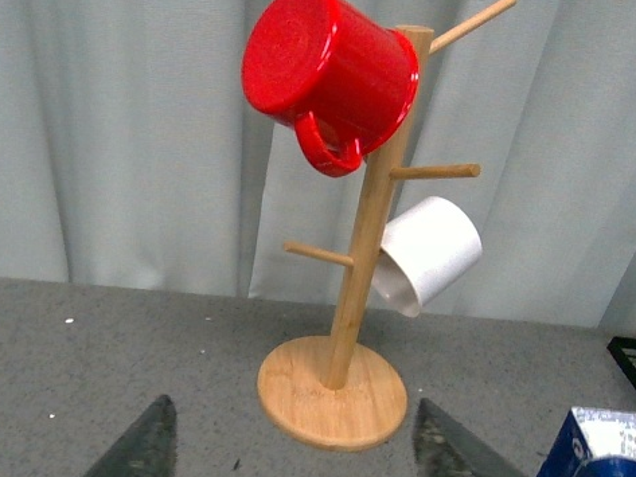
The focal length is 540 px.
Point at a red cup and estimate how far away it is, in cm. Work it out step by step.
Position in the image: (335, 77)
Edges: (265, 10), (392, 134)
Apparent size = √((392 - 265)² + (134 - 10)²) = 177 px
Physical size ≈ 9.2 cm
Distance = focal length × physical size / apparent size = 540 × 9.2 / 177 = 28.1 cm
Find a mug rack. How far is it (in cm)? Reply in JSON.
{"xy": [328, 390], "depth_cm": 46.1}
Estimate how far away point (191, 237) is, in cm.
54.3
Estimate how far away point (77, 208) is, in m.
0.545
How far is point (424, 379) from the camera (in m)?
0.500
